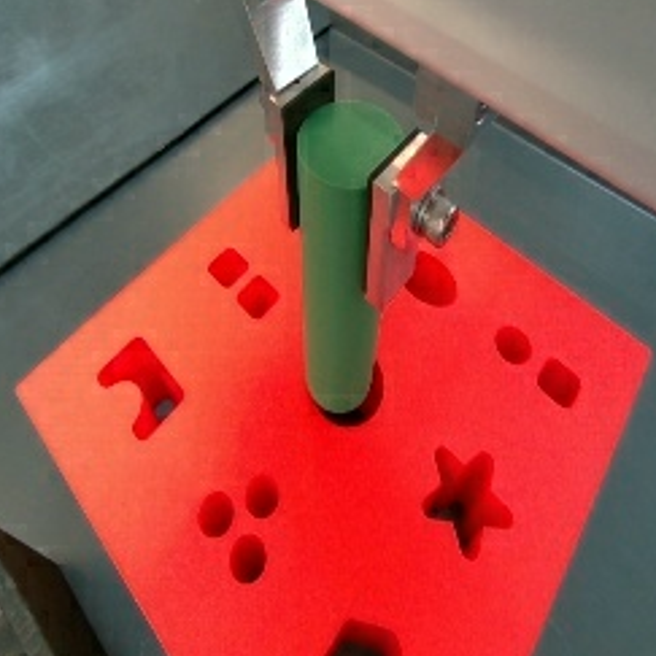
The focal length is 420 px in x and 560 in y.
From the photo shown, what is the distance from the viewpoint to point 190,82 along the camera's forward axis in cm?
36.7

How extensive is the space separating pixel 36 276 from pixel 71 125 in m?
0.09

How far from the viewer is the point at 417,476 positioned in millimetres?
184

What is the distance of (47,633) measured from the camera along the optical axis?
0.15 meters

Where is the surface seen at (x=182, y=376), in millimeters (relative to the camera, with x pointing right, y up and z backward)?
(-71, -18, -204)

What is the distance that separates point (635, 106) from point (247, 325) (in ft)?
0.59

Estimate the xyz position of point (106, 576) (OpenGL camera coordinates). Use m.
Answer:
(-0.113, -0.095, -0.211)

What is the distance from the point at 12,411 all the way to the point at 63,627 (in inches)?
5.10

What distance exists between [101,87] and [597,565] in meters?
0.41

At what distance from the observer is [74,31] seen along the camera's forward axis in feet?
1.06

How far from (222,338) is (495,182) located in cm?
25.0

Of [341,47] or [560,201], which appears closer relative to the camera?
[560,201]

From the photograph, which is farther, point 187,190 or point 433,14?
point 187,190

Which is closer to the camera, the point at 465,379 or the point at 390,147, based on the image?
the point at 390,147

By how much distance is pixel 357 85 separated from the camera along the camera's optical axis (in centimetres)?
39.8

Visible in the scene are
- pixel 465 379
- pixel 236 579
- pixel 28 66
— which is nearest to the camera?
pixel 236 579

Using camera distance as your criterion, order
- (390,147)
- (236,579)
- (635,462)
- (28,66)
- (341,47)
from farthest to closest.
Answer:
(341,47) > (28,66) > (635,462) > (236,579) > (390,147)

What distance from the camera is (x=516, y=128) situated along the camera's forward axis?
1.216ft

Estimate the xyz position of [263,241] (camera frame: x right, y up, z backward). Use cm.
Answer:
(-3.8, 3.8, -24.4)

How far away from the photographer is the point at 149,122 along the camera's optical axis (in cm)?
34.8

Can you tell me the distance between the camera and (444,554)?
0.556ft

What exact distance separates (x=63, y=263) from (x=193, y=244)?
0.427 feet

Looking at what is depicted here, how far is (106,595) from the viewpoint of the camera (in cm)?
20.7
